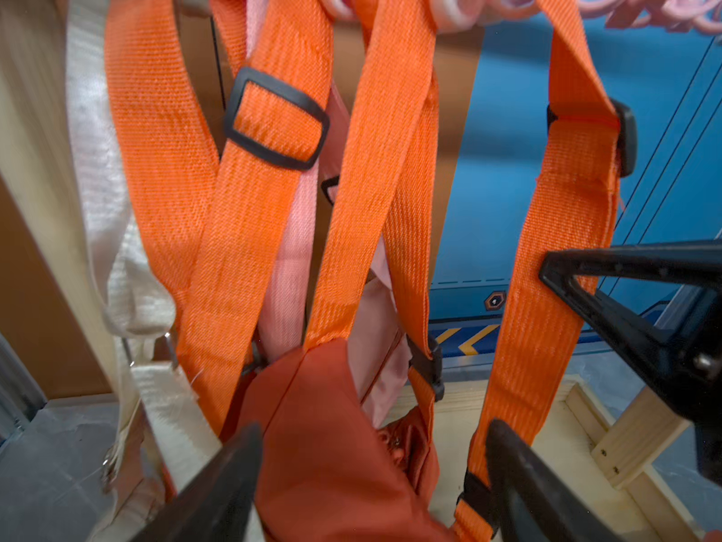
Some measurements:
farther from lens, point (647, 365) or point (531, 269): Point (531, 269).
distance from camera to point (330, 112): 6.5 inches.
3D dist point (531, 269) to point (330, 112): 5.4 inches.
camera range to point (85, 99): 4.9 inches.
